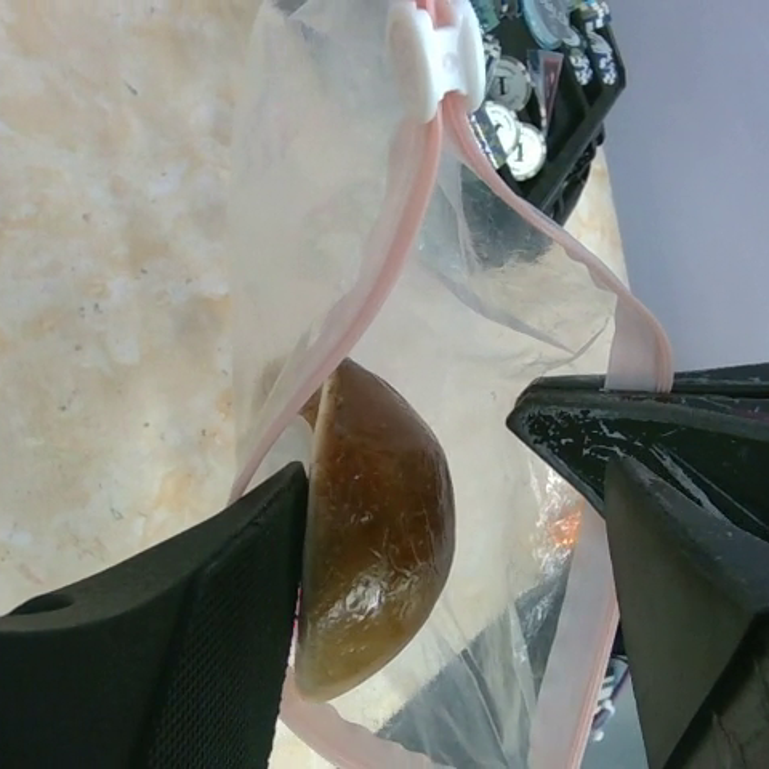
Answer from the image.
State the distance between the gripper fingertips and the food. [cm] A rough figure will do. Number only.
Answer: 2
